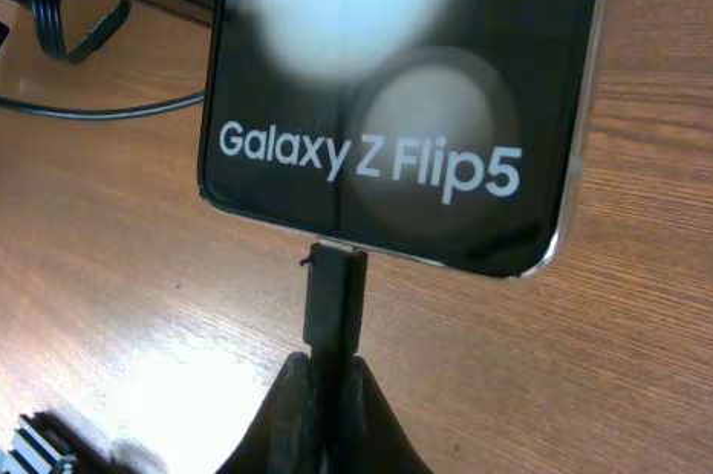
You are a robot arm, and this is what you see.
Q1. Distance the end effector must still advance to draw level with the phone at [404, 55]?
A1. 1.0 cm

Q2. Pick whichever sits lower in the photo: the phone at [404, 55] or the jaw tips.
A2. the jaw tips

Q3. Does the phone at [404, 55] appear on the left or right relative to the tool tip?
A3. right

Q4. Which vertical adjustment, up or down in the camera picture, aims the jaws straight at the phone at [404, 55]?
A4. up

